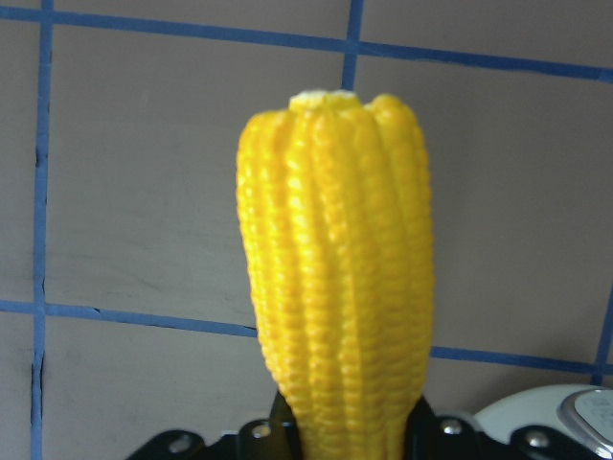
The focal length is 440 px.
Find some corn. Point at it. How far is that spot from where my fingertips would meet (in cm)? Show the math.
Where the fingertips would meet: at (343, 390), depth ≈ 16.0 cm
Corn: at (332, 176), depth ≈ 10.4 cm
Forward = object depth - fingertip depth = 10.4 - 16.0 = -5.6 cm
Right of the fingertips ≈ -0.7 cm
Down from the fingertips ≈ -7.1 cm
Total distance = √(forward² + right² + down²) = √((-5.6)² + (-0.7)² + (-7.1)²) = 9.1 cm
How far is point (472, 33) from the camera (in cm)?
33.7
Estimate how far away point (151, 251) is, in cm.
36.9
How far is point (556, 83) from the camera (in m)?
0.34
